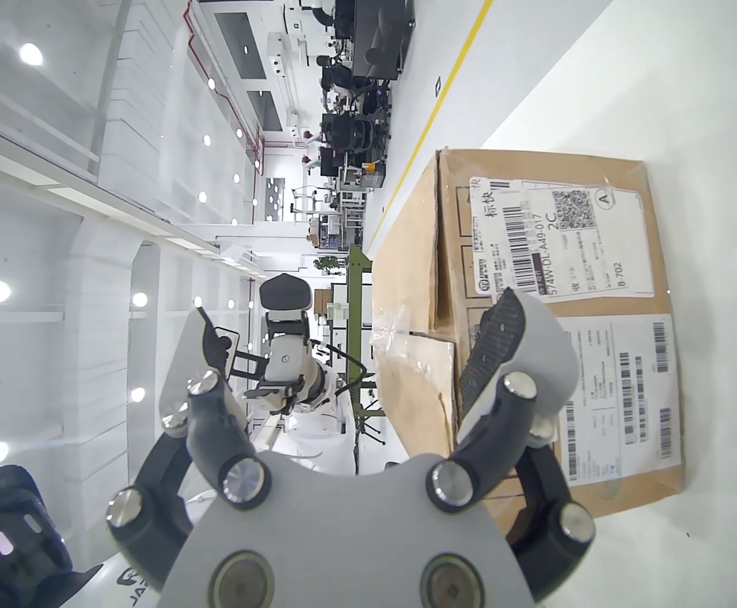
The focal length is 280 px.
the spot at pixel (136,195) depth value ... 3.97 metres
far object the spot at pixel (141,166) vs the spot at pixel (596,83) ... the spot at pixel (141,166)
the spot at pixel (92,38) depth ... 2.98 metres
the spot at pixel (451,30)–the spot at pixel (187,20) distance ... 5.18 metres
depth reading for the spot at pixel (98,189) ... 3.19 metres
